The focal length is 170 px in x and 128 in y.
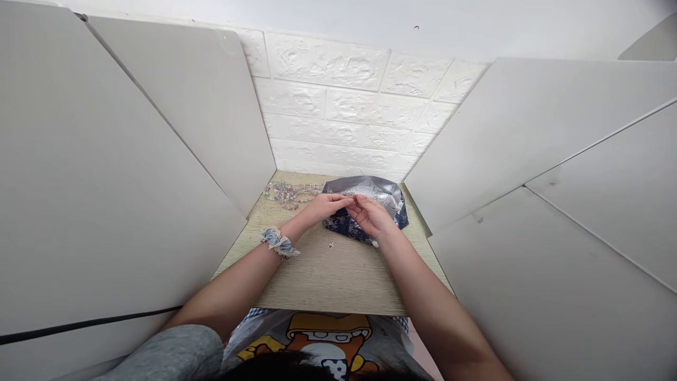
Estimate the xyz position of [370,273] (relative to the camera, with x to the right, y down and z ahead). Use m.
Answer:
(0.062, 0.197, 0.304)

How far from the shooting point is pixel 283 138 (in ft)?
1.358

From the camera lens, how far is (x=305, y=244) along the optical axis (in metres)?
0.334

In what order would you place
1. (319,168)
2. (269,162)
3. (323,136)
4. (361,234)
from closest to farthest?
1. (361,234)
2. (323,136)
3. (269,162)
4. (319,168)

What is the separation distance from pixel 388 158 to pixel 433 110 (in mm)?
160

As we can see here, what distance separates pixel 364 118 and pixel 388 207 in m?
0.282

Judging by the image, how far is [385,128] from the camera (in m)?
0.374

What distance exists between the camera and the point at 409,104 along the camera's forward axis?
1.075 feet

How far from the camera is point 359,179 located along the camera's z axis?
1.457ft

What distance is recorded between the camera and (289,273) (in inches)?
11.37

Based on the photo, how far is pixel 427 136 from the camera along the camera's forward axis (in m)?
0.387

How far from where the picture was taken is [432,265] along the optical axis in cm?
33.1

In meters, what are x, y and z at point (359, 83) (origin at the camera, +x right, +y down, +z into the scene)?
(0.041, -0.255, 0.299)

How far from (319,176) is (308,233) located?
0.237 metres

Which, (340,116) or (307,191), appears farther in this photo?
(307,191)

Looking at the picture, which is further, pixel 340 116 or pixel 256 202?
pixel 256 202

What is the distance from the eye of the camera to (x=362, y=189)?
45.4 centimetres

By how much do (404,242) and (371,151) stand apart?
0.951ft

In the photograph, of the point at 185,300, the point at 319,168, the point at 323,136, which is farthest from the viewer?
the point at 319,168

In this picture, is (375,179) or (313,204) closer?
(313,204)

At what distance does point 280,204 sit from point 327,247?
174 millimetres

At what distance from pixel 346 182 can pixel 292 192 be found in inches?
5.64

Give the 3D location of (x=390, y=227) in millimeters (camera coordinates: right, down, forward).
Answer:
(96, 83, 297)
